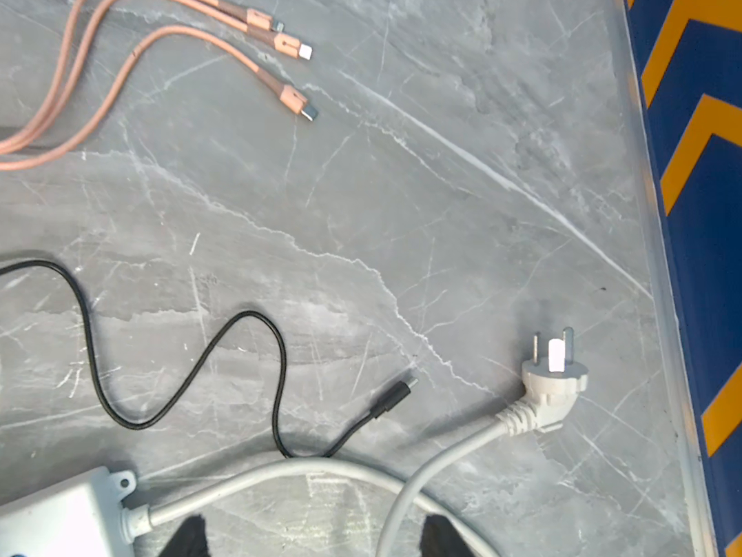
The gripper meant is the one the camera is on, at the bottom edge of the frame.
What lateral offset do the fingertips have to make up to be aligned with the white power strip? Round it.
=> 10 cm left
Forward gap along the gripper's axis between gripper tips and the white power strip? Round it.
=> 6 cm
